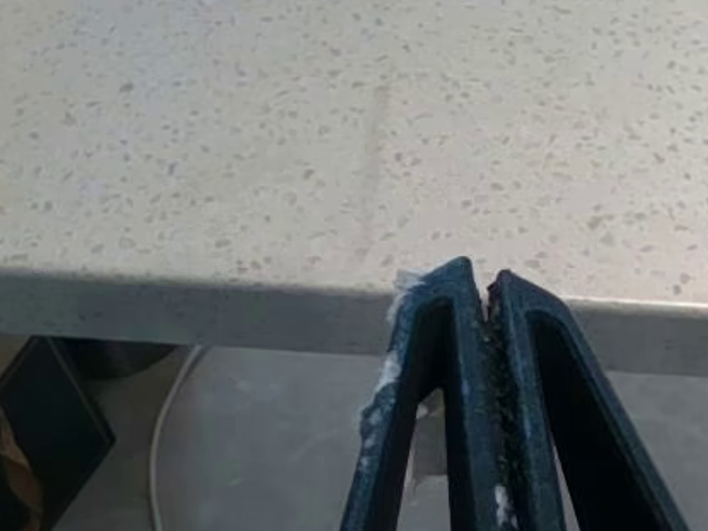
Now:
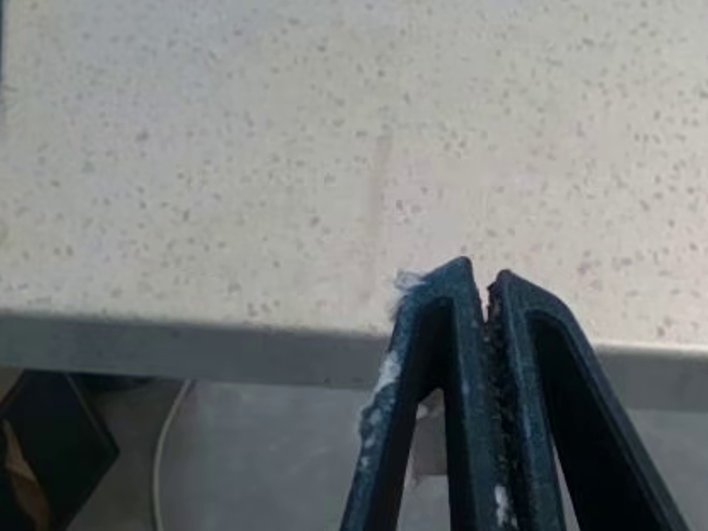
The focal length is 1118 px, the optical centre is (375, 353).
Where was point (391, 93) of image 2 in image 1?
[390, 41]
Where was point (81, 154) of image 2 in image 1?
[61, 105]
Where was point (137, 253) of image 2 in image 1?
[119, 208]
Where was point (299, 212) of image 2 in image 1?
[292, 165]
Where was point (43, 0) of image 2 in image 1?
out of view
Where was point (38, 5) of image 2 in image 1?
out of view
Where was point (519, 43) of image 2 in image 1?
out of view
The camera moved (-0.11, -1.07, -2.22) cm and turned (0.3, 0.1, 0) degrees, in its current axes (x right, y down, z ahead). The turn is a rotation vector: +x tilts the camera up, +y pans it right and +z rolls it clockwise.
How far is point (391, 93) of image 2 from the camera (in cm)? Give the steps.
Same point in image 1: (390, 41)
Lens distortion: small
Corrected for the turn = (390, 41) rotated by (-0.3, -0.1, 0) degrees = (388, 47)
Shift in y = 47 − 93 = -46 px
Pixels from centre = 47 − 353 = -306 px
Depth = (focal length × move down − pixels from centre × move ahead) / shift = (1118 × (-1.07) − (-306) × (-2.22)) / (-46) = (-1196.26 − 679.32) / (-46) = -1875.58 / (-46) = 40.8 cm
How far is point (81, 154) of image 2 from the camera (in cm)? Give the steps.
Same point in image 1: (61, 105)
Lens distortion: small
Corrected for the turn = (61, 105) rotated by (-0.3, -0.1, 0) degrees = (59, 111)
Shift in y = 111 − 154 = -43 px
Pixels from centre = 111 − 353 = -242 px
Depth = (focal length × move down − pixels from centre × move ahead) / shift = (1118 × (-1.07) − (-242) × (-2.22)) / (-43) = (-1196.26 − 537.24) / (-43) = -1733.5 / (-43) = 40.3 cm
